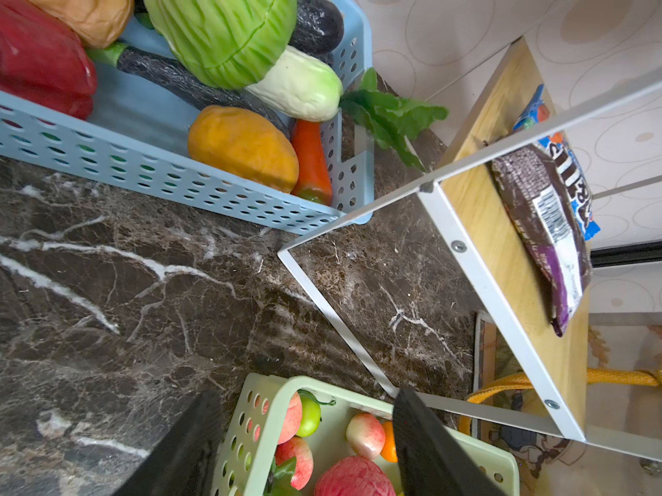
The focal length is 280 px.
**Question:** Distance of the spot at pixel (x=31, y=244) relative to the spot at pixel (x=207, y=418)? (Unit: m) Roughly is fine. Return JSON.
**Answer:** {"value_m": 0.18}

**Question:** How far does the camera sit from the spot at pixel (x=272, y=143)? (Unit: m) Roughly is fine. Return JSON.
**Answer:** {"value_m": 0.20}

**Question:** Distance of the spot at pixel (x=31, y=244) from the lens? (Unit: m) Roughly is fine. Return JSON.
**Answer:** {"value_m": 0.16}

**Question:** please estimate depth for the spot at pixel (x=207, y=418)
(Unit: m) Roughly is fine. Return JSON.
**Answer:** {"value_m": 0.08}

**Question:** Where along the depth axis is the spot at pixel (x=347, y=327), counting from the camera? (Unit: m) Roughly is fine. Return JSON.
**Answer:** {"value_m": 0.30}

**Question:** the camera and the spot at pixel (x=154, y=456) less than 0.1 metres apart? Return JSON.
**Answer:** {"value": true}

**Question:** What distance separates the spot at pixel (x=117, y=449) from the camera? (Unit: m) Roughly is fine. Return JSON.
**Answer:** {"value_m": 0.16}

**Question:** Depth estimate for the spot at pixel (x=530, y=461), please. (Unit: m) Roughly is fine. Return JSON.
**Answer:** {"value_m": 0.33}

